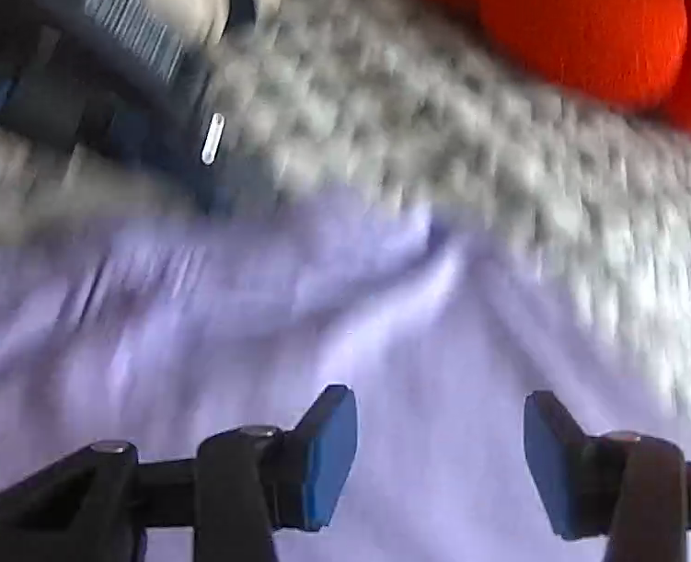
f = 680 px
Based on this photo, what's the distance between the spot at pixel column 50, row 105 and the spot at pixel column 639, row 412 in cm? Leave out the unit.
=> 21.6
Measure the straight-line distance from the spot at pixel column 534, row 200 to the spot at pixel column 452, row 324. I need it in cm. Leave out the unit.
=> 9.9
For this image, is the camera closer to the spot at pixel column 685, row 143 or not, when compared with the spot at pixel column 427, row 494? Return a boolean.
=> False
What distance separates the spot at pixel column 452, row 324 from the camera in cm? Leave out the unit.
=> 21.7
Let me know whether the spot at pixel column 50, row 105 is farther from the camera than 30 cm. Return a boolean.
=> False
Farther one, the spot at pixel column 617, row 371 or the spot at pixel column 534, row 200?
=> spot at pixel column 534, row 200
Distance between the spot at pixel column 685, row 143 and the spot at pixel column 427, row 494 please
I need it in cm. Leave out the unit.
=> 32.5
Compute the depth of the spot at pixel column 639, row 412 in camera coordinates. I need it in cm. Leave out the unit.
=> 20.6
